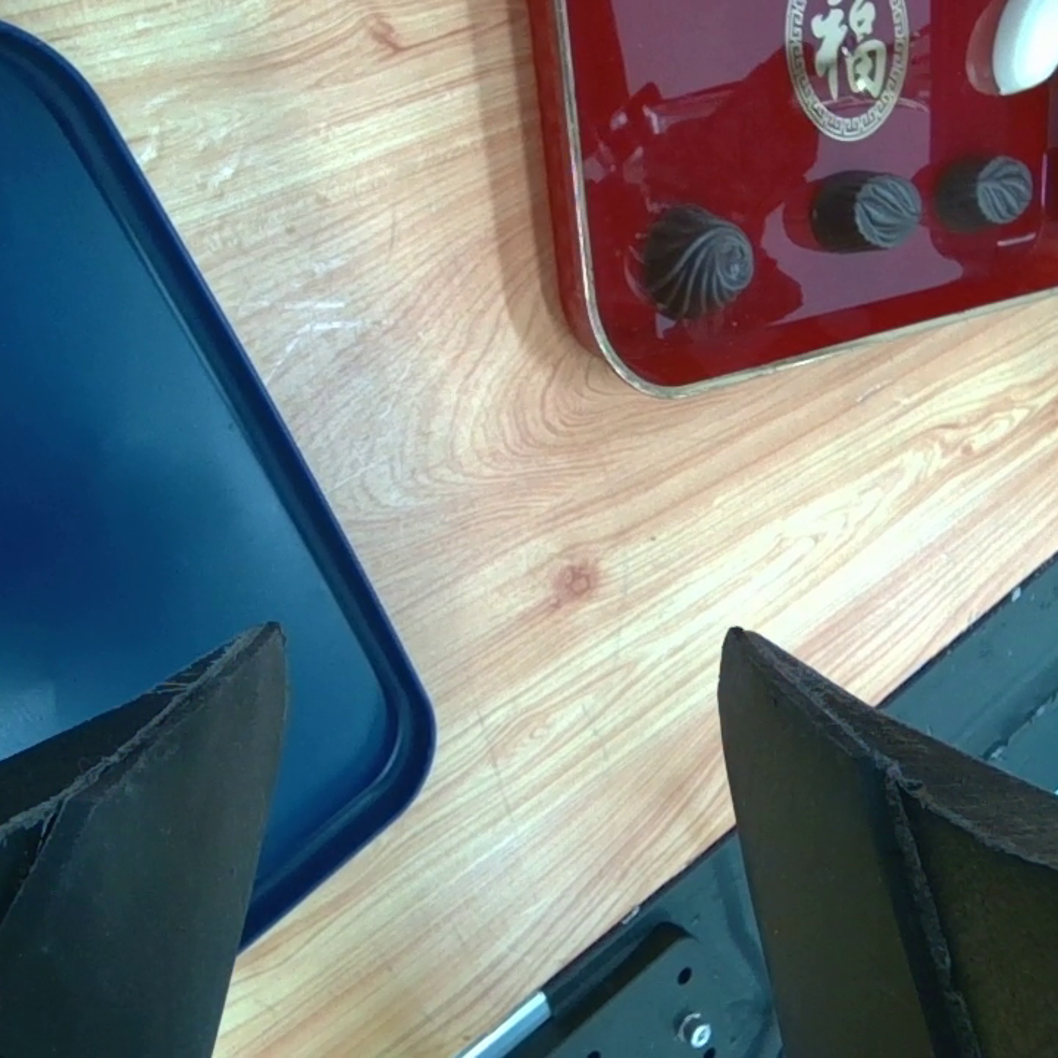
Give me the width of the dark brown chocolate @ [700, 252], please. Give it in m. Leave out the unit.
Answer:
0.028
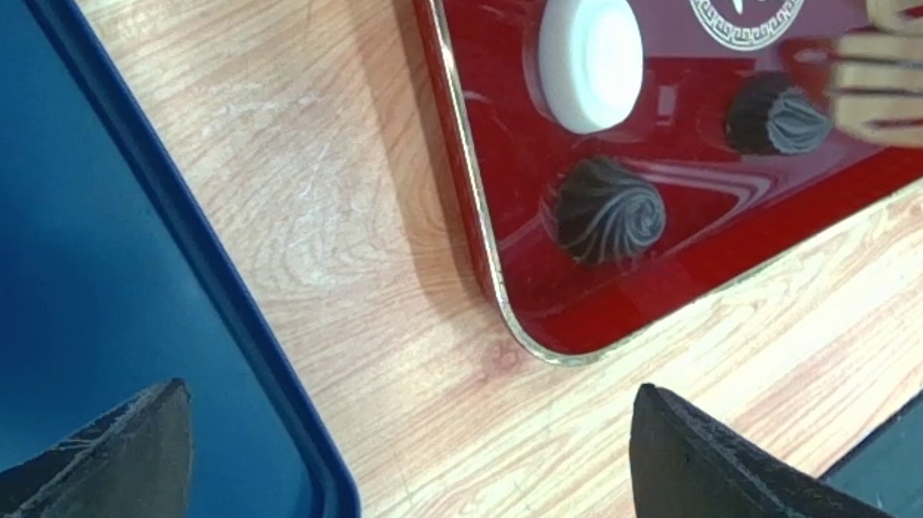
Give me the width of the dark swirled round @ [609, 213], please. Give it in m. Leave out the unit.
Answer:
0.028
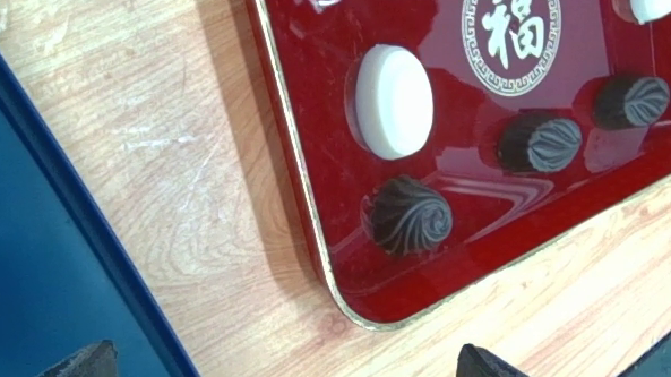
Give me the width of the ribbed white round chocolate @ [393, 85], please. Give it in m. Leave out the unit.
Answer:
0.028
